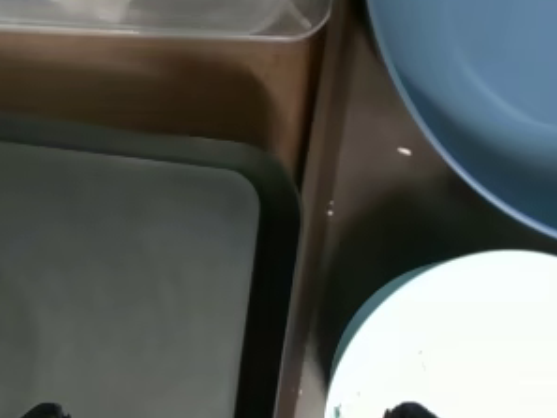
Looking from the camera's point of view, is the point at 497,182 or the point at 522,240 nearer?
the point at 497,182

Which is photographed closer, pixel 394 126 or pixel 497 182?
pixel 497 182

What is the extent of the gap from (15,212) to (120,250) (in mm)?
43

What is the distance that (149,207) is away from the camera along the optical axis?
9.22 inches

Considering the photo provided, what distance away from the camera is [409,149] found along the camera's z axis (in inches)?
9.67

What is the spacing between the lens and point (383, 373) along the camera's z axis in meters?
0.243

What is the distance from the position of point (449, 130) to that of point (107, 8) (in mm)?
133

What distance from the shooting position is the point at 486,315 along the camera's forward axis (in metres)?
0.248

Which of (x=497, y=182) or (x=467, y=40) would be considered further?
(x=467, y=40)

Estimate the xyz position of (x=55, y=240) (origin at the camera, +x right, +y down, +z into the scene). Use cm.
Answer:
(-8.7, 1.2, 23.1)

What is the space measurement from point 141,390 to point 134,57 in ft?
0.432

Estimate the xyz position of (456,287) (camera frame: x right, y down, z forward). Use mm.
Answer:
(67, 30, 237)

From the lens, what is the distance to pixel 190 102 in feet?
0.776

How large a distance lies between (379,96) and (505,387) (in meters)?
0.127

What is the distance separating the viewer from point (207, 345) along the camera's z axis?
0.241m

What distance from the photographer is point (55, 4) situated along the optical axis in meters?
0.215

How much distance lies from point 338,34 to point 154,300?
0.126 m

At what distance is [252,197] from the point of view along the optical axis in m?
0.239

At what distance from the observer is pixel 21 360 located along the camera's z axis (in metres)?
0.232

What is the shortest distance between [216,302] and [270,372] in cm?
3.4

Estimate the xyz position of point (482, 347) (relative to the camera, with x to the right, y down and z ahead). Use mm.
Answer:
(81, 56, 251)
